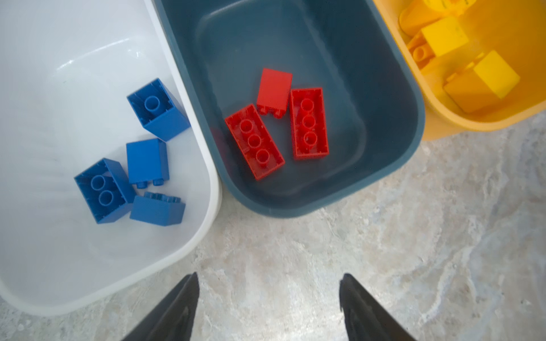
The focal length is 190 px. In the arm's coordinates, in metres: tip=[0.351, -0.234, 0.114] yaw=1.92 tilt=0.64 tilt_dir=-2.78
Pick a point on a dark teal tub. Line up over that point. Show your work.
Dark teal tub: at (327, 40)
Spot straight below the gripper: (267, 247)
Gap right in the picture ≈ 0.067 m
Gap up in the picture ≈ 0.209 m
Picture right, in the arm's axes = (cos(yaw), sin(yaw)) = (cos(1.92), sin(1.92)) = (-0.342, 0.940)
Picture up, in the arm's axes = (-sin(yaw), cos(yaw)) = (-0.940, -0.342)
Move = gap right · picture right + gap up · picture up = 0.067 · (-0.342, 0.940) + 0.209 · (-0.940, -0.342) = (-0.219, -0.008) m
Target = tip + move = (0.351, -0.234) + (-0.219, -0.008) = (0.132, -0.242) m
Distance to move = √((-0.219)² + (-0.008)²) = 0.219 m
Already lined up (within 0.02 m)? 0.219 ≥ 0.02, so no
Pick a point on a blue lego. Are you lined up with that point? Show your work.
Blue lego: at (160, 112)
Spot straight below the gripper: (267, 247)
Gap right in the picture ≈ -0.096 m
Gap up in the picture ≈ 0.115 m
Picture right, in the arm's axes = (cos(yaw), sin(yaw)) = (cos(1.92), sin(1.92)) = (-0.342, 0.940)
Picture up, in the arm's axes = (-sin(yaw), cos(yaw)) = (-0.940, -0.342)
Move = gap right · picture right + gap up · picture up = -0.096 · (-0.342, 0.940) + 0.115 · (-0.940, -0.342) = (-0.075, -0.130) m
Target = tip + move = (0.351, -0.234) + (-0.075, -0.130) = (0.276, -0.364) m
Distance to move = √((-0.075)² + (-0.130)²) = 0.150 m
Lined up (within 0.02 m)? 0.150 ≥ 0.02, so no
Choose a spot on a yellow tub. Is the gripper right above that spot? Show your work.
Yellow tub: at (484, 20)
Spot straight below the gripper: (267, 247)
Gap right in the picture ≈ 0.243 m
Gap up in the picture ≈ 0.230 m
Picture right, in the arm's axes = (cos(yaw), sin(yaw)) = (cos(1.92), sin(1.92)) = (-0.342, 0.940)
Picture up, in the arm's axes = (-sin(yaw), cos(yaw)) = (-0.940, -0.342)
Move = gap right · picture right + gap up · picture up = 0.243 · (-0.342, 0.940) + 0.230 · (-0.940, -0.342) = (-0.299, 0.150) m
Target = tip + move = (0.351, -0.234) + (-0.299, 0.150) = (0.052, -0.084) m
Distance to move = √((-0.299)² + 0.150²) = 0.335 m
Lined up (within 0.02 m)? 0.335 ≥ 0.02, so no
